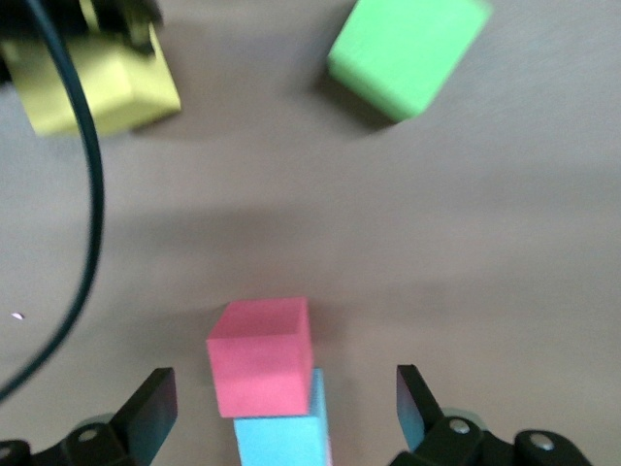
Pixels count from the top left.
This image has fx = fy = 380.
Seen from the camera, the spot at pixel (x=57, y=297) lies at a depth of 0.30m.
Seen from the camera, the spot at pixel (x=211, y=117) lies at a depth of 0.26m.
Seen from the camera, the spot at pixel (x=248, y=314) lies at a depth of 0.26m.
Seen from the camera, the spot at pixel (x=459, y=371) lies at a depth of 0.30m.
Seen from the camera, the spot at pixel (x=224, y=81) lies at a depth of 0.25m.
Seen from the camera, the spot at pixel (x=195, y=374) lies at a depth of 0.31m.
Along the camera's viewing axis, the spot at pixel (x=38, y=321) is 0.31m out.
The straight-line distance between the spot at pixel (x=248, y=314) and the spot at pixel (x=224, y=81) is 0.16m.
